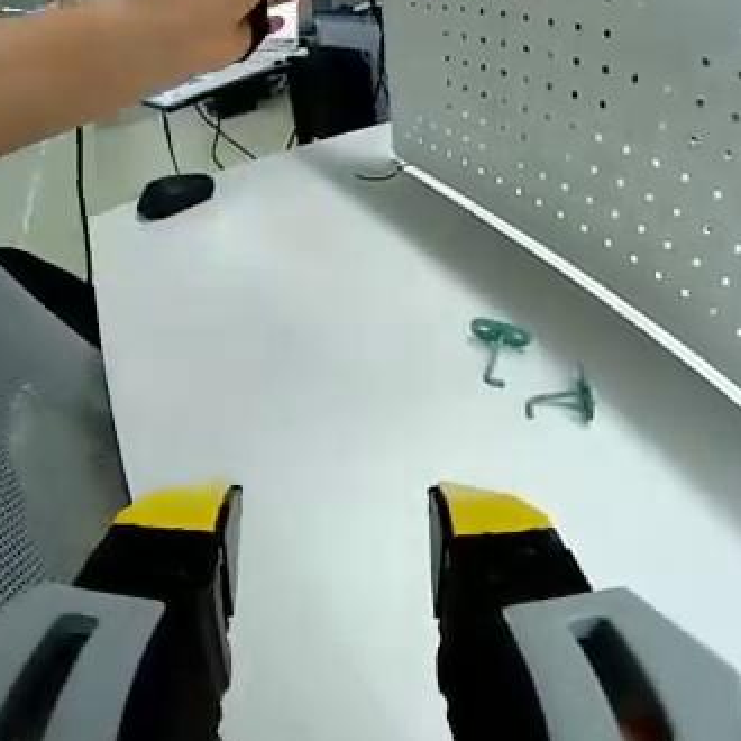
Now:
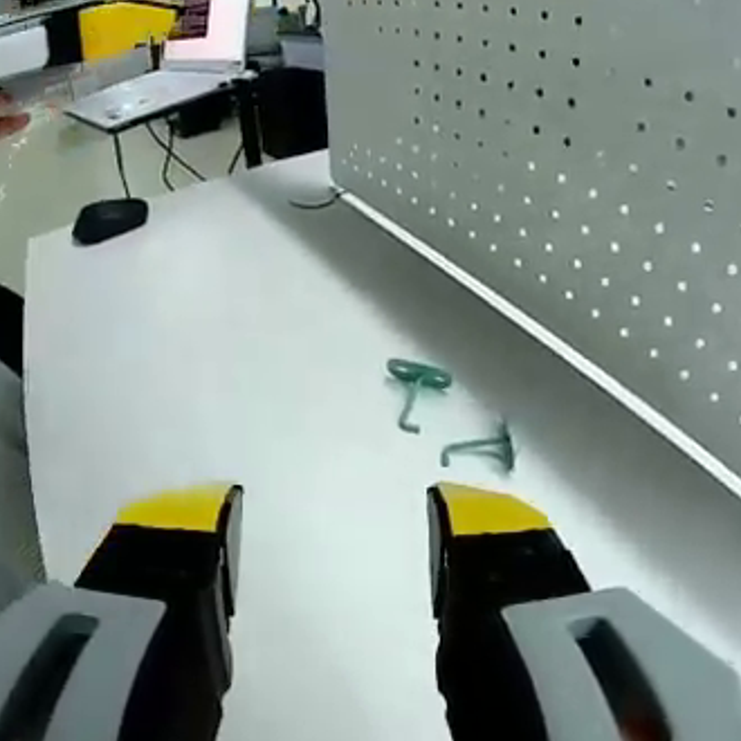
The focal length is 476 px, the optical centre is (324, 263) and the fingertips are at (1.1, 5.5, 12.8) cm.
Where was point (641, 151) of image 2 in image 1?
[697, 124]
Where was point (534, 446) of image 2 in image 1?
[610, 397]
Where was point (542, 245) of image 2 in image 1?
[608, 212]
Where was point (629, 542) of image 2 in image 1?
[691, 491]
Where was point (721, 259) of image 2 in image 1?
out of view
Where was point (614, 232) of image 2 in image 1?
[675, 199]
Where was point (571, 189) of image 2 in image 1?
[634, 159]
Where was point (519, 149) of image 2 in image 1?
[585, 121]
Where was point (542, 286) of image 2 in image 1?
[607, 250]
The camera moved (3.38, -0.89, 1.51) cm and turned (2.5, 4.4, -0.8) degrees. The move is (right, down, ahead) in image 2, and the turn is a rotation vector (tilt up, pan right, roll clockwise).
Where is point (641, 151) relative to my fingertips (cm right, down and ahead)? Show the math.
In image 1: (697, 124)
Lens distortion: too large to triangulate
Depth ≈ 21.9 cm
Right of the camera ≈ 17.8 cm
Down from the camera ≈ -6.3 cm
Offset = (right, down, depth) - fingertips = (17.8, -6.3, 21.9) - (1.1, 5.5, 12.8) = (16.7, -11.8, 9.1) cm
Between the fingers? no
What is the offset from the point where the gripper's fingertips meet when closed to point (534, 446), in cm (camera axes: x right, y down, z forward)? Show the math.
In image 1: (610, 397)
Lens distortion: too large to triangulate
Depth ≈ 25.7 cm
Right of the camera ≈ 12.9 cm
Down from the camera ≈ 11.3 cm
Offset = (right, down, depth) - fingertips = (12.9, 11.3, 25.7) - (1.1, 5.5, 12.8) = (11.8, 5.8, 12.9) cm
Between the fingers? no
